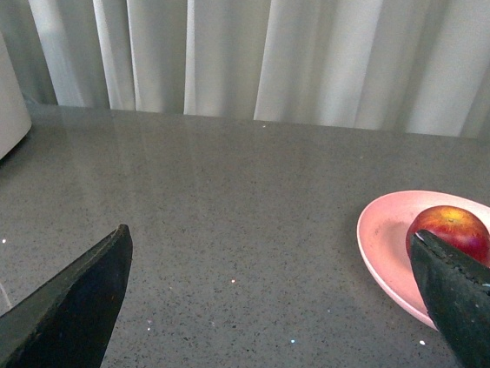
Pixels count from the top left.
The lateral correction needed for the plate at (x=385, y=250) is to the right.
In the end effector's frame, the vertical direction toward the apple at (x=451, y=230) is down.
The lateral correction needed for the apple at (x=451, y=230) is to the right.
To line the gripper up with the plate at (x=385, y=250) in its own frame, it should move 7 inches right and 9 inches down.
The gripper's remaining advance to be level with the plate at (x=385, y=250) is 9 inches.
